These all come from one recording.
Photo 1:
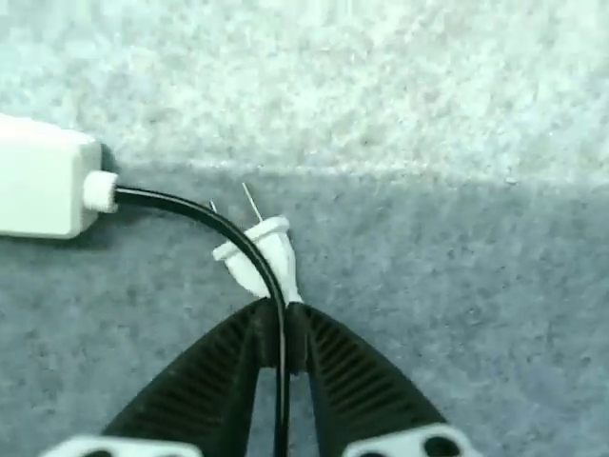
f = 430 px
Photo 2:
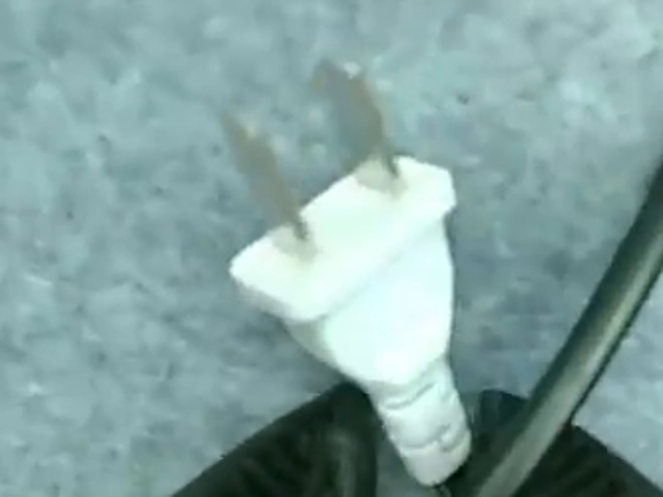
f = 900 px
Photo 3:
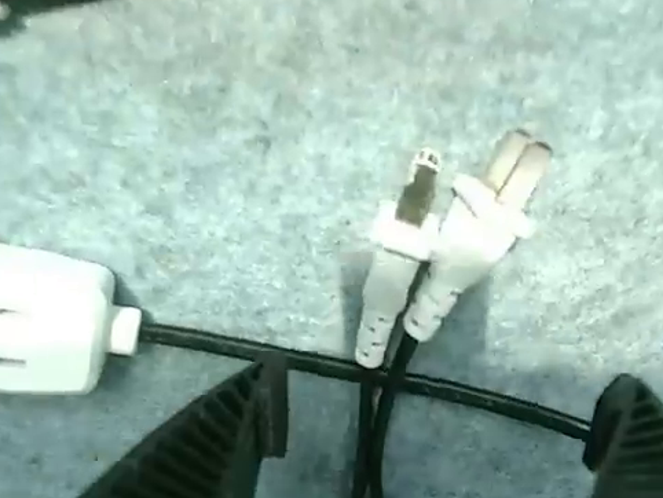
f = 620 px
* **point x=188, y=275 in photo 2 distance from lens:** 116mm
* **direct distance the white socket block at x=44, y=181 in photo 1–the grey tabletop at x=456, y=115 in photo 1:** 131mm
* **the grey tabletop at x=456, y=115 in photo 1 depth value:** 148mm
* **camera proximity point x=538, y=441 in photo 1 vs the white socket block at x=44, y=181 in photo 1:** The white socket block at x=44, y=181 in photo 1
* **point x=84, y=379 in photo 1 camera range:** 153mm
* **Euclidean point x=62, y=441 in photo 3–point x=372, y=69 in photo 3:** 130mm
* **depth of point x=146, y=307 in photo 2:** 119mm
